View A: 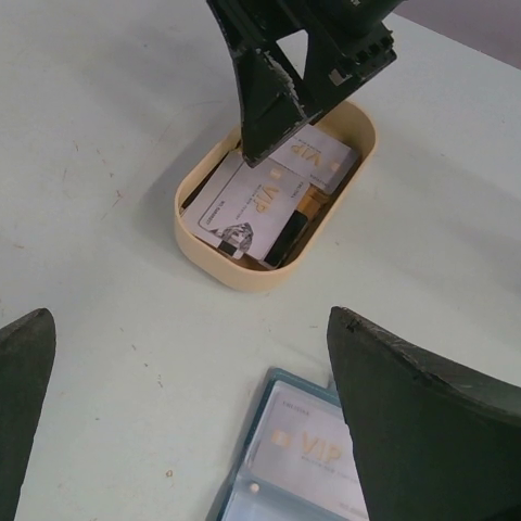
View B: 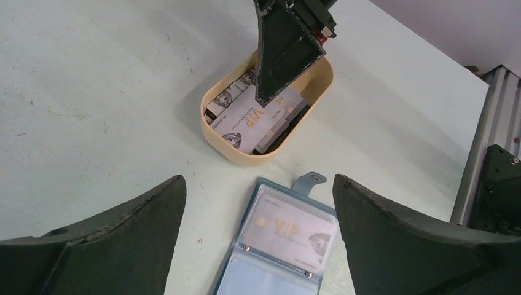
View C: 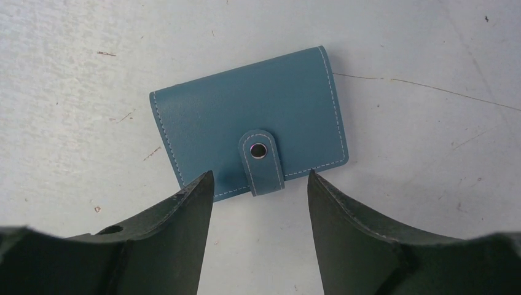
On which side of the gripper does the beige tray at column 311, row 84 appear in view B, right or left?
right
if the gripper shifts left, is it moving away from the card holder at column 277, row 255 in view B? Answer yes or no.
yes
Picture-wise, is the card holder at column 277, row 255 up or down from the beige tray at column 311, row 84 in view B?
down
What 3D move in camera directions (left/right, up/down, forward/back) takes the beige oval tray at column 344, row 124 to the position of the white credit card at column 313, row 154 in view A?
2.7 cm to the left, 2.6 cm down, 0.2 cm back
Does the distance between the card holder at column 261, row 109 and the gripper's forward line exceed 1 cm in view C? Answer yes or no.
yes
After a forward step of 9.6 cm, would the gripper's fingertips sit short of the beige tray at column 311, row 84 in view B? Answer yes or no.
yes
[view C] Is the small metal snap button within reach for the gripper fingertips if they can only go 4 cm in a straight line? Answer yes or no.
yes
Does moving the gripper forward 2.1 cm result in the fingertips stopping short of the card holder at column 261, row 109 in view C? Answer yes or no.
yes
